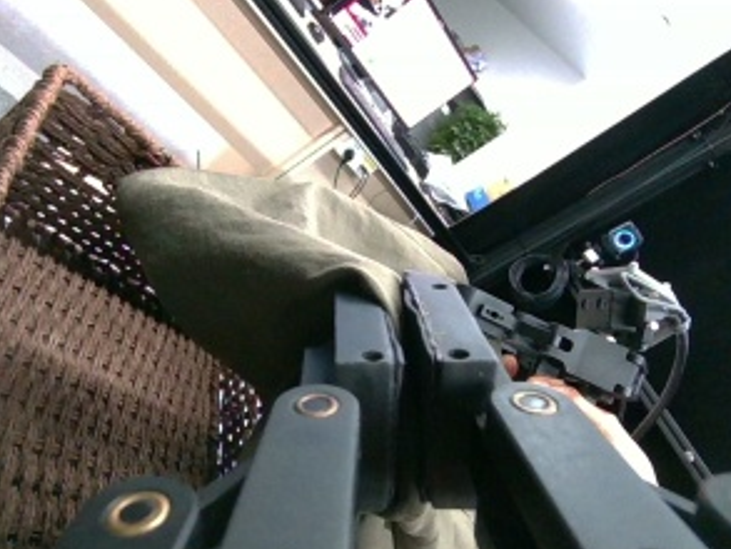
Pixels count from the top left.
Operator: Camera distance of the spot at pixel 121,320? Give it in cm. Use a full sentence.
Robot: The spot at pixel 121,320 is at a depth of 41.0 centimeters.
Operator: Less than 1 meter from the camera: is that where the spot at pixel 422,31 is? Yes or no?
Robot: no
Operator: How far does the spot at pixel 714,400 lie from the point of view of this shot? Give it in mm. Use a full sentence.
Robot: Along the camera's viewing axis, the spot at pixel 714,400 is 1316 millimeters out.
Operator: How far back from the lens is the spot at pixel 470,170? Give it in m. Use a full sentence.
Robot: From the lens, the spot at pixel 470,170 is about 2.950 meters away.
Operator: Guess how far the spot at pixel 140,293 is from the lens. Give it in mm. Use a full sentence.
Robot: The camera sees the spot at pixel 140,293 at a depth of 442 millimeters.
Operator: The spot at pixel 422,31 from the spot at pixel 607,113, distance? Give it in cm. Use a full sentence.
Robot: Measured point to point, the spot at pixel 422,31 and the spot at pixel 607,113 are 142.2 centimeters apart.
